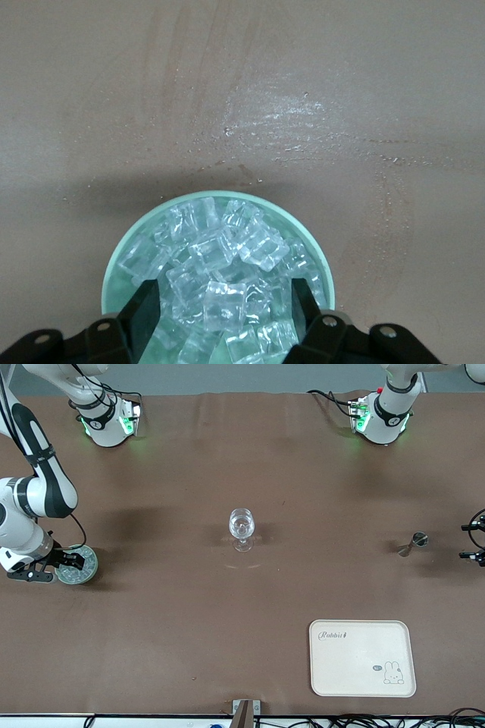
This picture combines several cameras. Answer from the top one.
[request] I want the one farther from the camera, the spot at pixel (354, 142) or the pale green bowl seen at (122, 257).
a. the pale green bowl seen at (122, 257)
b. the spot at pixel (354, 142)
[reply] b. the spot at pixel (354, 142)
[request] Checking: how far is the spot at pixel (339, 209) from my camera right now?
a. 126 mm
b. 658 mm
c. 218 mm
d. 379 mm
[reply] c. 218 mm
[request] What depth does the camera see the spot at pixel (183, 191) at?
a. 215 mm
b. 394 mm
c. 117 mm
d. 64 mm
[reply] a. 215 mm
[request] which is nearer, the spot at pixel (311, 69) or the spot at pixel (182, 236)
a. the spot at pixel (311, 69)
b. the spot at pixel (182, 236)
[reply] b. the spot at pixel (182, 236)
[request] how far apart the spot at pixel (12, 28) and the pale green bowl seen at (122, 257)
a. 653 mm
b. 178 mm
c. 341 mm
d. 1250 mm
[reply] b. 178 mm
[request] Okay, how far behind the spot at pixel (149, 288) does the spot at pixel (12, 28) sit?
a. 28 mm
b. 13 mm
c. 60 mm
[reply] c. 60 mm
